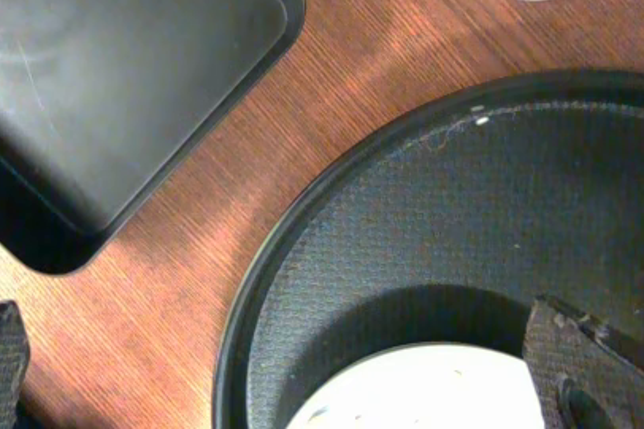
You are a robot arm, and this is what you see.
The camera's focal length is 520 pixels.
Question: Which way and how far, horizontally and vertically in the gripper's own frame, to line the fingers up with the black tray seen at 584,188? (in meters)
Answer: Right 0.156 m / down 0.064 m.

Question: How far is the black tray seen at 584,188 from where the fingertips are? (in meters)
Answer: 0.230 m.

